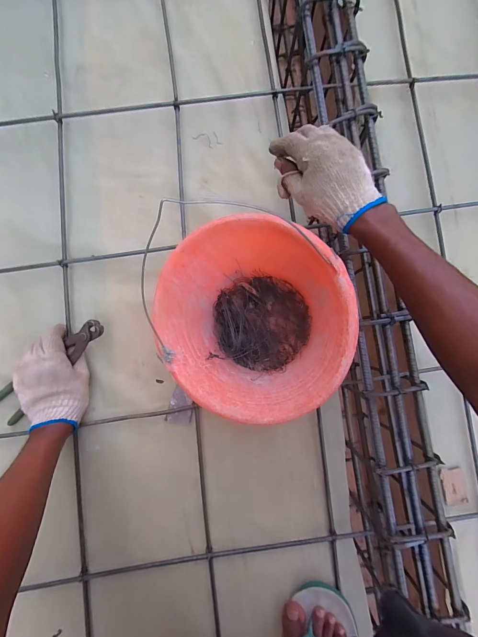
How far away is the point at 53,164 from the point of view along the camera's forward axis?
52.9 centimetres

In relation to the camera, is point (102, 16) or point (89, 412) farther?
point (102, 16)

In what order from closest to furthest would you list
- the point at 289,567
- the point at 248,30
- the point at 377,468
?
the point at 377,468 < the point at 289,567 < the point at 248,30

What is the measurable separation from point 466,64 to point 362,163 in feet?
1.33

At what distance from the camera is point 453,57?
0.56 metres

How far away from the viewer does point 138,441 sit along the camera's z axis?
1.692 ft

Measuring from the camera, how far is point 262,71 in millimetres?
550

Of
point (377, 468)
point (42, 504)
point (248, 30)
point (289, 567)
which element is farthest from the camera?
point (248, 30)

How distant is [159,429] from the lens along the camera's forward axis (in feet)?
1.70

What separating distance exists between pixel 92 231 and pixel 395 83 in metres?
0.58

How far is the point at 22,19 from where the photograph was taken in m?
0.55

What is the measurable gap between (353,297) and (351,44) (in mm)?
421

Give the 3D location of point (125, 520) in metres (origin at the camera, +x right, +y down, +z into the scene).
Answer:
(-0.180, 0.320, 0.495)

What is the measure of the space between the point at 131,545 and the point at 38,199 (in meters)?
0.58

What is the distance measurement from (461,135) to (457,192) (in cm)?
9.2

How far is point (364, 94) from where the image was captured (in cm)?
49.1

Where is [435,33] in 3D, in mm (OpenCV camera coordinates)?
(358, -520, 570)

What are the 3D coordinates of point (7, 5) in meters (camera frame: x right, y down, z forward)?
(-0.405, -0.548, 0.548)

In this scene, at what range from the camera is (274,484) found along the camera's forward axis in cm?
51.2

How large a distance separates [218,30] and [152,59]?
0.424 ft

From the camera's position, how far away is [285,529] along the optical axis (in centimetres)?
50.3

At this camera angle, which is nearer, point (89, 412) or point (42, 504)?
point (42, 504)

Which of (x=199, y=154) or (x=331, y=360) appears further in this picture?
(x=199, y=154)
